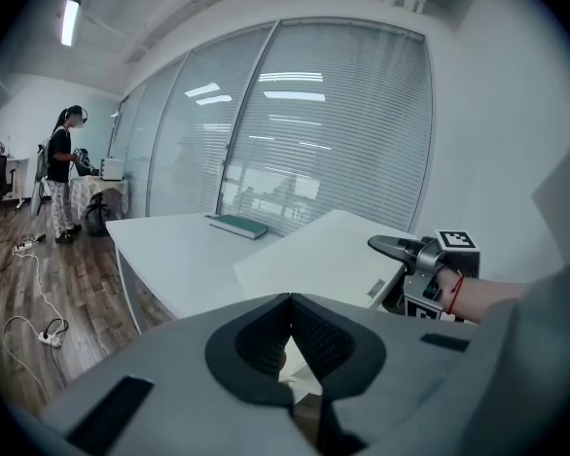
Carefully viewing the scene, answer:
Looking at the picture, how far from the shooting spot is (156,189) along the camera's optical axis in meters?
1.128

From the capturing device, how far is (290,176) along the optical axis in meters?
0.719

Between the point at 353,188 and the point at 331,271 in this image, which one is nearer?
the point at 331,271

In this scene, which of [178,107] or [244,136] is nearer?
[244,136]

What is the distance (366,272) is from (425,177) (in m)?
0.668

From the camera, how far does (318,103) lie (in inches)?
23.91

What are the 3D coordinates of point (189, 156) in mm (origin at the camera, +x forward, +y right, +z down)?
(922, -721, -529)

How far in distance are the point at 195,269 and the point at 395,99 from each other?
43.16 inches

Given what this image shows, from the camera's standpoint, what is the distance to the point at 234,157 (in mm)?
804

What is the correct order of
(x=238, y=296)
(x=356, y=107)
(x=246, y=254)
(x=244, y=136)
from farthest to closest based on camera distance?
(x=244, y=136) > (x=356, y=107) > (x=246, y=254) > (x=238, y=296)

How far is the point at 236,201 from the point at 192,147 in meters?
0.600

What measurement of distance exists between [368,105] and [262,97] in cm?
60.2

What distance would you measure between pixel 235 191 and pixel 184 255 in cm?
54.5

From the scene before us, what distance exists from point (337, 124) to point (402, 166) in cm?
37.3

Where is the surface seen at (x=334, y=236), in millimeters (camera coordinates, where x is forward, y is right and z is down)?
(286, 99, 18)

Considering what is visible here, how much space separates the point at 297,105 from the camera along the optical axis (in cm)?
64.3

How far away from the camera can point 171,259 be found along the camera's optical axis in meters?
0.337

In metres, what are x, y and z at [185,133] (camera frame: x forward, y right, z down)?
(0.914, -0.799, -0.737)

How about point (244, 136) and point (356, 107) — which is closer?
point (356, 107)

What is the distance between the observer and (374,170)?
583 mm

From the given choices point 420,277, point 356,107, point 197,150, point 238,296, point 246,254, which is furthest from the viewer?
point 197,150

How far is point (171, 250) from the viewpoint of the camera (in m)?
0.374

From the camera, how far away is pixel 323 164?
65.8cm
